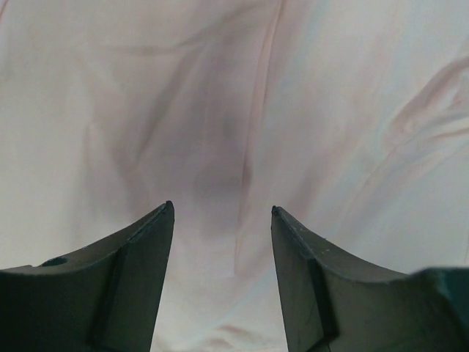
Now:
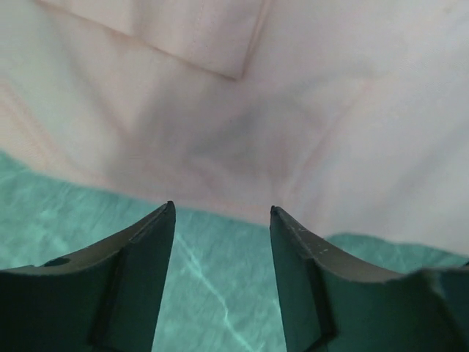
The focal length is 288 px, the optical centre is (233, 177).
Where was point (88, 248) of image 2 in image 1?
on the gripper
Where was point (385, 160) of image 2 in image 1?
hidden
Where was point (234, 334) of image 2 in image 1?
out of view
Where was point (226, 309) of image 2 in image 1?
out of view
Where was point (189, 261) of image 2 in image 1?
out of view
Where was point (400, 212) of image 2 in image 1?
hidden
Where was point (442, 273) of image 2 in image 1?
on the gripper
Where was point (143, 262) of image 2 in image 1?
on the gripper
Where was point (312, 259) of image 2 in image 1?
on the gripper
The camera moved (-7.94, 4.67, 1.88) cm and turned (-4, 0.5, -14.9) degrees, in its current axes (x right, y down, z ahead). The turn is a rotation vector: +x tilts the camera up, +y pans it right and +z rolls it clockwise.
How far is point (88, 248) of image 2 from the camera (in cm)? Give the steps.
Match in image 1: it moves with the camera, so can't triangulate
Estimated depth ≈ 8.8 cm
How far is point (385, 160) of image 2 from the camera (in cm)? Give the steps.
Match in image 1: hidden, so can't triangulate
Estimated depth ≈ 18.7 cm
